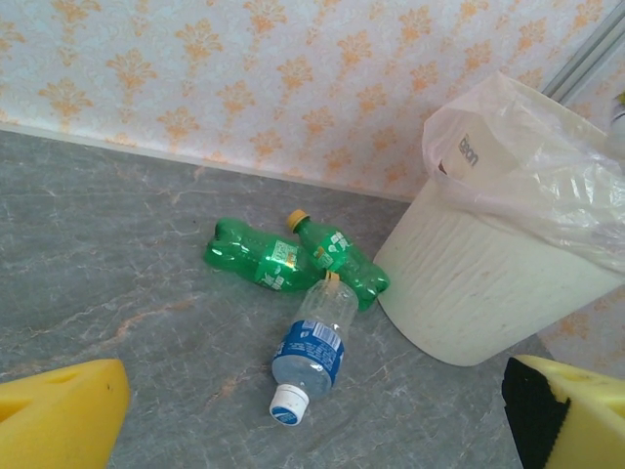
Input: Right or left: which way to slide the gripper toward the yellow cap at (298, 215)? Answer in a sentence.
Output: With the gripper as reference, the yellow cap at (298, 215) sits to the left.
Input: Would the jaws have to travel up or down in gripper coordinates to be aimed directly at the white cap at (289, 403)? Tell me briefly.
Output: Shift down.
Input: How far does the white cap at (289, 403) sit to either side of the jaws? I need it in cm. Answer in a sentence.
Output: The arm's lateral step to align the jaws with the white cap at (289, 403) is 2.0cm to the left.
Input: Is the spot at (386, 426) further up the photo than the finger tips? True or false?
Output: False.
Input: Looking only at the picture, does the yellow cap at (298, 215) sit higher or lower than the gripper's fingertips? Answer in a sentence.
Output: In the picture, the yellow cap at (298, 215) appears higher than the gripper's fingertips.
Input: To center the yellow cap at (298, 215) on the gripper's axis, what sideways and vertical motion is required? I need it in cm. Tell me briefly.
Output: Shift 2.0cm to the left and 13.3cm down.
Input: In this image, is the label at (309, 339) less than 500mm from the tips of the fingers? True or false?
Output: True.
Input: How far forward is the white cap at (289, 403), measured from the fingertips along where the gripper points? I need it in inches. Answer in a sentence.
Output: The forward offset of the white cap at (289, 403) from the gripper's fingertips along the gripper's pointing direction is 6.5in.
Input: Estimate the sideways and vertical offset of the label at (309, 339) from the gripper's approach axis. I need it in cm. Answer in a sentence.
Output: It's 0.3cm to the left and 17.6cm down in the gripper's frame.
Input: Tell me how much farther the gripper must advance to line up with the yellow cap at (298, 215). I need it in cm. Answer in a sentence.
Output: The along-axis distance from the fingertips to the yellow cap at (298, 215) works out to 41.7cm.
